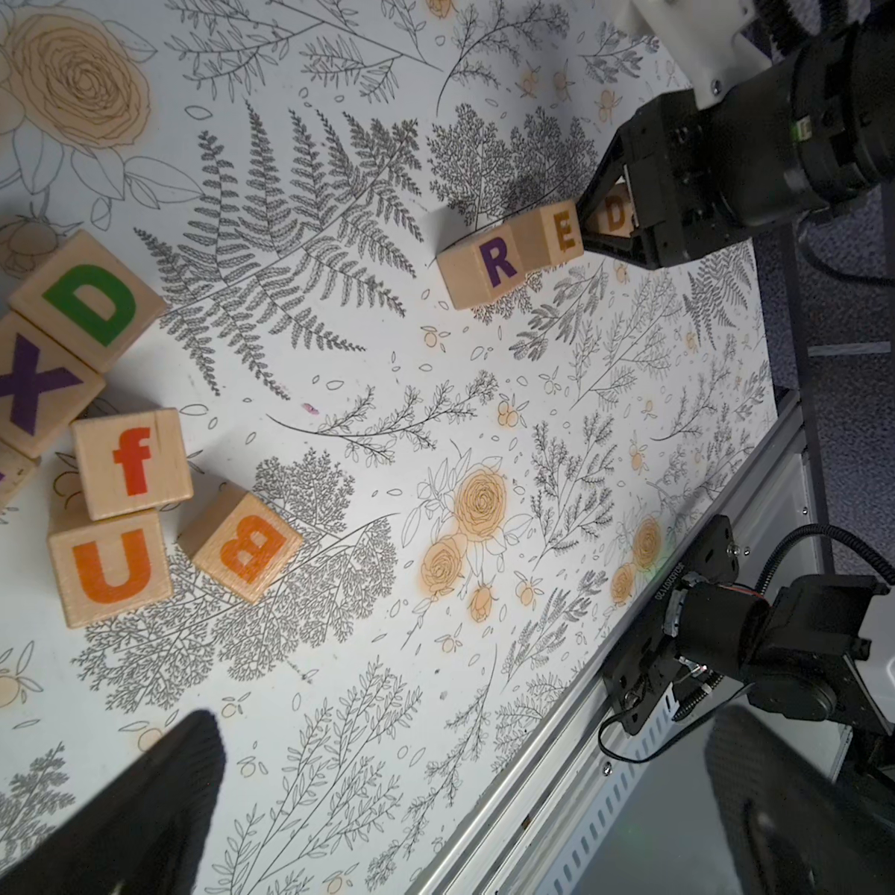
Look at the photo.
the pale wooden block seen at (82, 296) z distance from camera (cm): 15.1
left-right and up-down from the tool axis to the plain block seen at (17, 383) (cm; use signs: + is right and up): -12.7, 3.8
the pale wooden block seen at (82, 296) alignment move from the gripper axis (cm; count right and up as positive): -11.3, 5.7
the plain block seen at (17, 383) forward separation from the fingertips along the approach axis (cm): 7.4
